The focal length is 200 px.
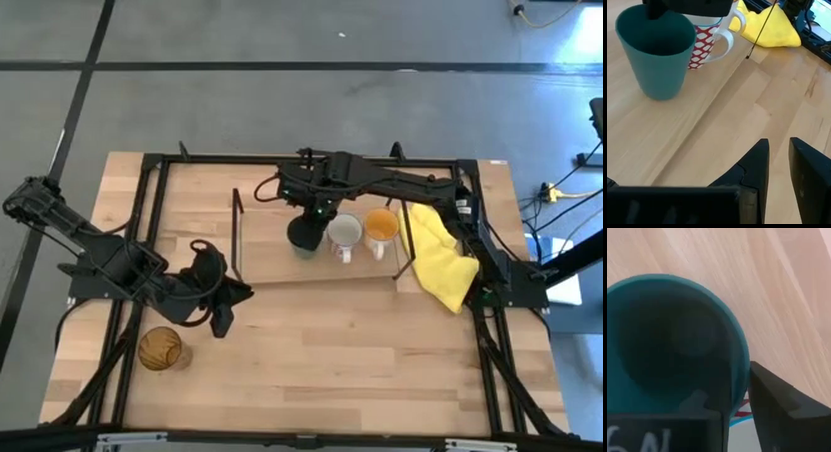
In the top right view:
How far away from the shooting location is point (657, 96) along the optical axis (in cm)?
33.1

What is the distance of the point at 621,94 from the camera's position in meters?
0.342

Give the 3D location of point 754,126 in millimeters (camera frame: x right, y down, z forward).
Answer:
(76, 30, 420)

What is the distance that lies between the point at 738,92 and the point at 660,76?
214mm

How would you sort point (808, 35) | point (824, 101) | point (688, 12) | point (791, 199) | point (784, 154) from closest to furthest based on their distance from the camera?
point (688, 12)
point (791, 199)
point (784, 154)
point (824, 101)
point (808, 35)

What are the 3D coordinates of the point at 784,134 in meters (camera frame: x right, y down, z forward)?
(0.145, 0.049, 0.428)

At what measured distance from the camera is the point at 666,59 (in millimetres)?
247

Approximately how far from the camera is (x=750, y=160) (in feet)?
0.252

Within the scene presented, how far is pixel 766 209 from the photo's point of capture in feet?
1.111

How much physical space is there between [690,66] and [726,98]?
0.337 feet

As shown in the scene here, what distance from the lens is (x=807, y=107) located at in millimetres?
485

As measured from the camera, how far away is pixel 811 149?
0.082 meters

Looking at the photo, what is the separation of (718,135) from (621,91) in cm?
17.5

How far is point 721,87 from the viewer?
0.395 metres

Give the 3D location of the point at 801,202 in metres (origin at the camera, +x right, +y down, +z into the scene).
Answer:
(0.033, 0.037, 0.077)

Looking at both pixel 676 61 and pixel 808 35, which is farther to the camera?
pixel 808 35

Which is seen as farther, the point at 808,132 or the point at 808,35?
the point at 808,35

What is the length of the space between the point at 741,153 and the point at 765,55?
30.1cm

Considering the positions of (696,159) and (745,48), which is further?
(745,48)

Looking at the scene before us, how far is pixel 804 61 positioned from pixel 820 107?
167 mm

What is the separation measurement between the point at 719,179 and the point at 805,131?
427mm

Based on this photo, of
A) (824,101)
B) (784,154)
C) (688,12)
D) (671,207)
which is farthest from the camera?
(824,101)

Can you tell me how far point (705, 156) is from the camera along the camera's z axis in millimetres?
365
